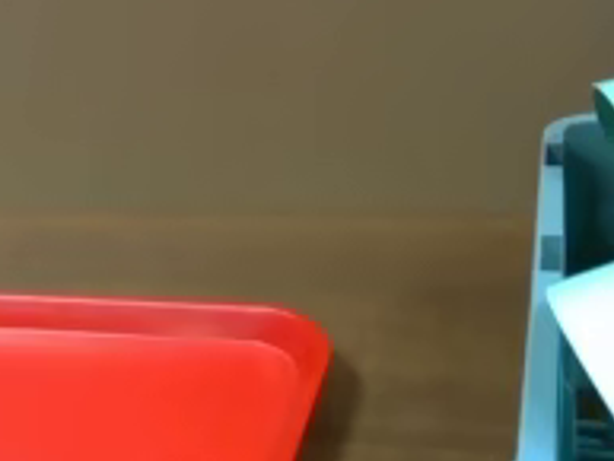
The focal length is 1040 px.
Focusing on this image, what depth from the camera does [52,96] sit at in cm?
65.1

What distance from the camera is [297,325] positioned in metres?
0.494

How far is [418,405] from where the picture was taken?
0.451 meters

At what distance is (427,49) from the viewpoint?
0.593 m

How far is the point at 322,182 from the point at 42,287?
0.180 metres

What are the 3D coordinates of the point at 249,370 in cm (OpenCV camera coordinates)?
(-2.7, 6.6, 48.2)

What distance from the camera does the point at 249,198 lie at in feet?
2.143

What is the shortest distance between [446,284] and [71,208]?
0.269 metres

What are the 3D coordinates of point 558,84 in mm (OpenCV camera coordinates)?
(141, -82, 587)

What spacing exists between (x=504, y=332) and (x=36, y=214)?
0.334 metres

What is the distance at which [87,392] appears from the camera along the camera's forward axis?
0.476 metres

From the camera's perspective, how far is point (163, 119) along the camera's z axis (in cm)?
64.2

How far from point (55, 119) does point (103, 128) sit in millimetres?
33

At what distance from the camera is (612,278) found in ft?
0.887

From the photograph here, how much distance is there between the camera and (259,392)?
46.4 centimetres

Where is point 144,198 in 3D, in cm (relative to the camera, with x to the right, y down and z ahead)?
(-10.6, -2.0, 66.8)
